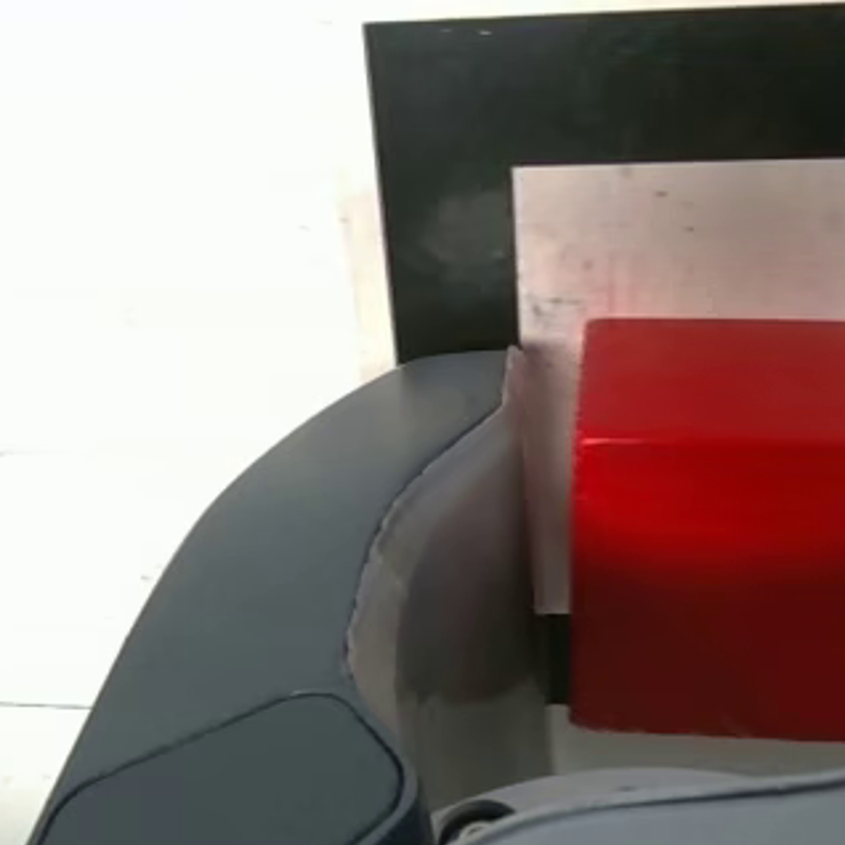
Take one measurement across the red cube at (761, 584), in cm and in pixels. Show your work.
Physical size ≈ 5.2 cm
Endpoints: (754, 734), (774, 322)
Size in pixels = √((774 - 754)² + (734 - 322)²) = 412 px
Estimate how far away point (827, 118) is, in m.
0.129
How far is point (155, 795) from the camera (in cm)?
7.0
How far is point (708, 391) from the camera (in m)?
0.118
